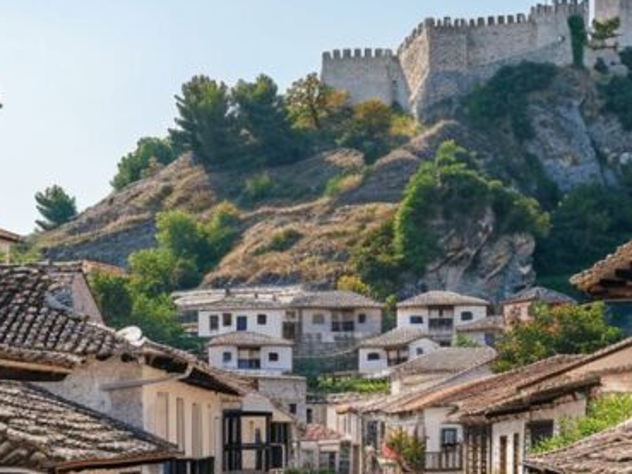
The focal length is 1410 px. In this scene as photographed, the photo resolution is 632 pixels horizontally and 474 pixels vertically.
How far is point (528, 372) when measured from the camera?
112ft

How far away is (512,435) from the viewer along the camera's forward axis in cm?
2718

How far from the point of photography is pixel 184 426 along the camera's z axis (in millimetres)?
28929

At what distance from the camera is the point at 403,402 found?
51000 mm

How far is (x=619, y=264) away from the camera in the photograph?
14.9 meters

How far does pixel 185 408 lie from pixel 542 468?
565 inches

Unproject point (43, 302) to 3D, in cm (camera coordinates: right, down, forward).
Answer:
(-458, 110, 2363)

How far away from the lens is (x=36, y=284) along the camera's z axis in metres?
23.5

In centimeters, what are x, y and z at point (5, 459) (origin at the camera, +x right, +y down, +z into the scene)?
(-340, 244, 1532)

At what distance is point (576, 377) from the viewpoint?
22.9 m

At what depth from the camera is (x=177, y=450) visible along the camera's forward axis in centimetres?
2175

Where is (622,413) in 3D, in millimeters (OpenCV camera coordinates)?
(4130, 2380, 18901)

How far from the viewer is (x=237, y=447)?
33.9 metres
